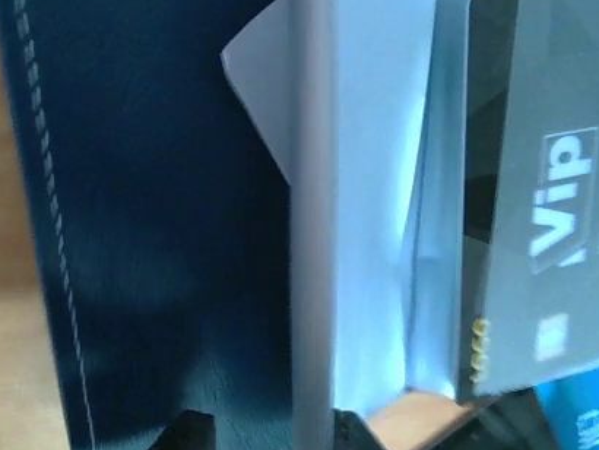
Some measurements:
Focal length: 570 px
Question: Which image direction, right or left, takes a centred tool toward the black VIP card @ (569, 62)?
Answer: right

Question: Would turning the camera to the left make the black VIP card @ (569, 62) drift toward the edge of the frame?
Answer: yes

